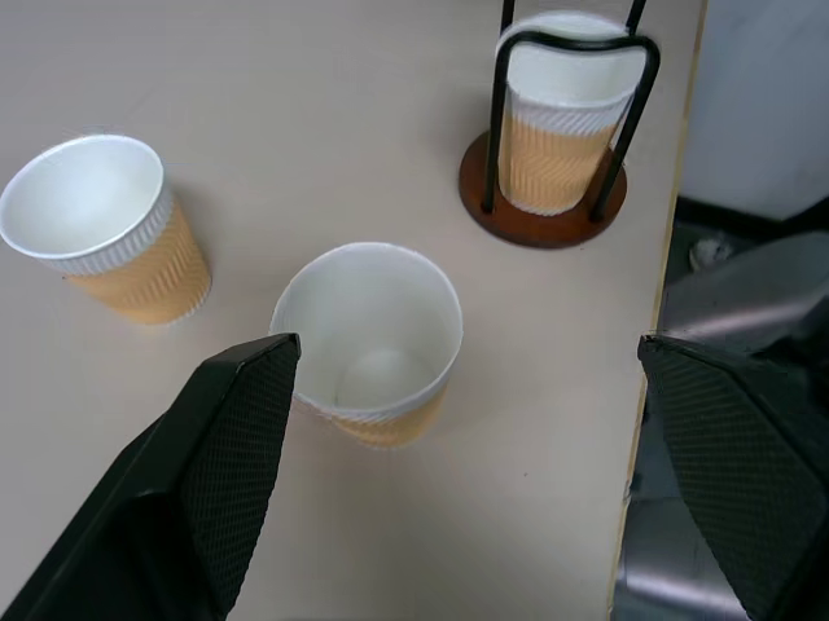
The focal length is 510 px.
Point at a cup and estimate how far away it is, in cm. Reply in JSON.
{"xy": [372, 309], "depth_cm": 24.1}
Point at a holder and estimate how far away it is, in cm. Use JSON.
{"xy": [565, 229], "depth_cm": 30.8}
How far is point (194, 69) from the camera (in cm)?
40.7
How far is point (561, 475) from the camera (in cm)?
25.0
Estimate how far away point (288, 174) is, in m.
0.349
